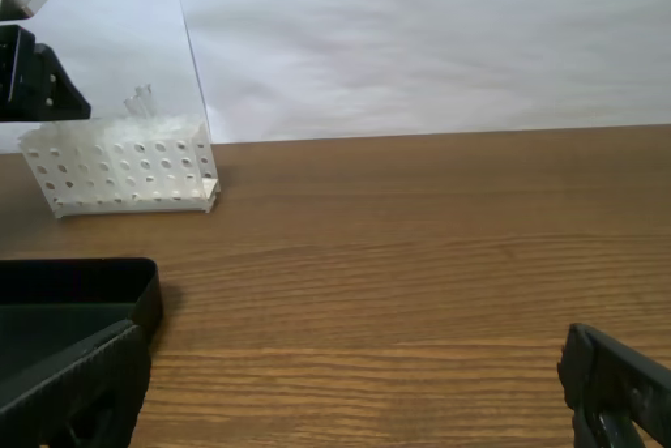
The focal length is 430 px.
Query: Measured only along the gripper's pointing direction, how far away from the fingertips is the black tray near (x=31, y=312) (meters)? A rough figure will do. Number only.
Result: 0.19
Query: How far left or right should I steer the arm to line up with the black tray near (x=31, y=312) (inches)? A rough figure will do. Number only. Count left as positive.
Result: 11
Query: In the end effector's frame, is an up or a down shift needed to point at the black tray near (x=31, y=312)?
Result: down
